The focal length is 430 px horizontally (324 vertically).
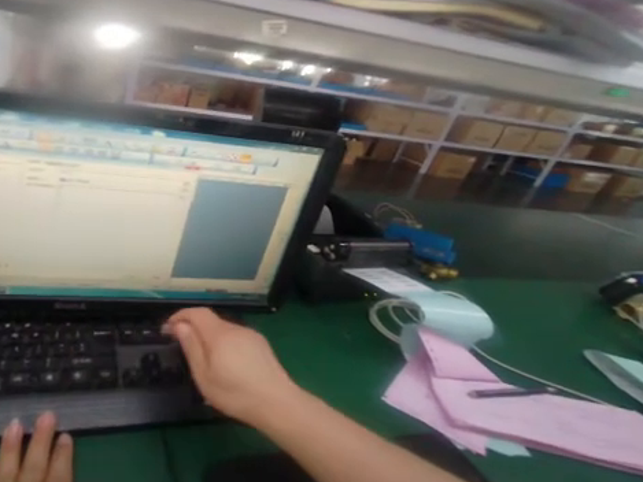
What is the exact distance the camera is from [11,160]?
0.292 meters

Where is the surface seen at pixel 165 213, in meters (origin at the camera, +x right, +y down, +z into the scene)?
(-0.143, -0.031, 0.384)

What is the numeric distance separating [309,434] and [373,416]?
0.259 metres

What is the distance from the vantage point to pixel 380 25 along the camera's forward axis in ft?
1.141

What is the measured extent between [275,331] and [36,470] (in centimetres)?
33.6

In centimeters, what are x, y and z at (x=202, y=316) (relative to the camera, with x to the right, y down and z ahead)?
(-10.3, 8.6, 38.0)

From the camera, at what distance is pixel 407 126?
546.7 cm

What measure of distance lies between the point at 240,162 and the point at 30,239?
0.695ft

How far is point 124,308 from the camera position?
0.469m

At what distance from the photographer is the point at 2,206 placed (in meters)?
0.312

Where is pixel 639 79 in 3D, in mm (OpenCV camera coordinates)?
(313, -225, 514)

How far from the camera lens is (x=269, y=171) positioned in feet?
1.326

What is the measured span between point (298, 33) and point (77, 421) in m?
0.460

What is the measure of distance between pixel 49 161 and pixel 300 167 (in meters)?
0.227

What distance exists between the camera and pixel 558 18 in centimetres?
36.5

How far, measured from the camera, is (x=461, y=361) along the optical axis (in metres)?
0.631

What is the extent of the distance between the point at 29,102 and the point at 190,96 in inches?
161.66

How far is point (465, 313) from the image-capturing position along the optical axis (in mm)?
593
